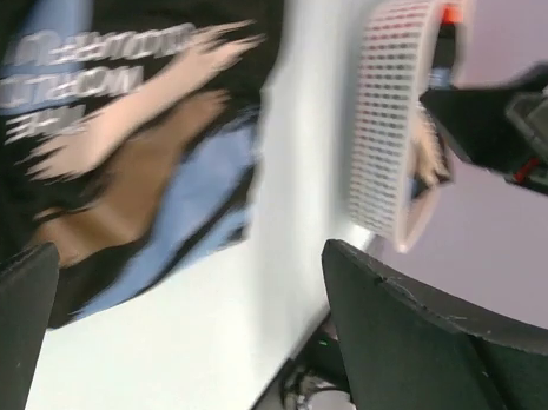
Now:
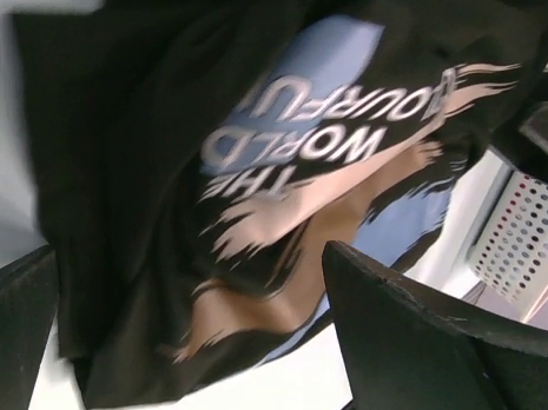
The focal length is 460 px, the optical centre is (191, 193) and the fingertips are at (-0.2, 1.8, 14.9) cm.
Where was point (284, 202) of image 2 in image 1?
[84, 134]
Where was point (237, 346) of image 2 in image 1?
[96, 264]
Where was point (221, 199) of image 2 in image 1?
[29, 138]
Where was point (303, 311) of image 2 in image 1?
[136, 221]
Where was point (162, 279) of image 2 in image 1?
out of view
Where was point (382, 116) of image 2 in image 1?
[129, 54]
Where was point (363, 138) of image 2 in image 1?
[128, 75]
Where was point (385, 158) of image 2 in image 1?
[162, 95]
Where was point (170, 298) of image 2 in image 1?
[11, 221]
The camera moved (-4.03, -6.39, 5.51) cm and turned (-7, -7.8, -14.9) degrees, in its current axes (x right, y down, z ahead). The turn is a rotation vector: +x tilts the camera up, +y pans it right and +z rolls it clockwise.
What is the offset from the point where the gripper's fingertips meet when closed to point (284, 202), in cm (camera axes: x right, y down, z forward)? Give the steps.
Match in image 1: (84, 134)
Lens distortion: small
Without the rotation = (84, 134) rotated by (7, 7.8, 14.9) degrees = (172, 60)
Parallax in y = 60 − 202 = -142 px
Pixels from centre = 60 − 193 = -133 px
Depth = (focal length × move down − pixels from centre × move ahead) / parallax = (460 × (-6.39) − (-133) × 5.51) / (-142) = (-2939.4 − (-732.83)) / (-142) = -2206.57 / (-142) = 15.5 cm
Right of the camera = (x − centre x) × depth / focal length = (284 − 191) × 15.5 / 460 = 3.1 cm
Down from the camera = (y − centre y) × depth / focal length = (202 − 193) × 15.5 / 460 = 0.3 cm
From the fingertips = (right, down, depth) − fingertips = (3.1, 0.3, 15.5) − (-0.2, 1.8, 14.9) = (3.3, -1.5, 0.6) cm
If I closed now, would that point be between the fingertips? no
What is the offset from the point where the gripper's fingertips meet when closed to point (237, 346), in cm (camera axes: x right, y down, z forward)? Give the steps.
Match in image 1: (96, 264)
Lens distortion: small
Without the rotation = (96, 264) rotated by (7, 7.8, 14.9) degrees = (152, 189)
Parallax in y = 189 − 346 = -157 px
Pixels from centre = 189 − 193 = -4 px
Depth = (focal length × move down − pixels from centre × move ahead) / parallax = (460 × (-6.39) − (-4) × 5.51) / (-157) = (-2939.4 − (-22.04)) / (-157) = -2917.36 / (-157) = 18.6 cm
Right of the camera = (x − centre x) × depth / focal length = (237 − 191) × 18.6 / 460 = 1.9 cm
Down from the camera = (y − centre y) × depth / focal length = (346 − 193) × 18.6 / 460 = 6.2 cm
From the fingertips = (right, down, depth) − fingertips = (1.9, 6.2, 18.6) − (-0.2, 1.8, 14.9) = (2.1, 4.4, 3.7) cm
If I closed now, would that point be between the fingertips? no
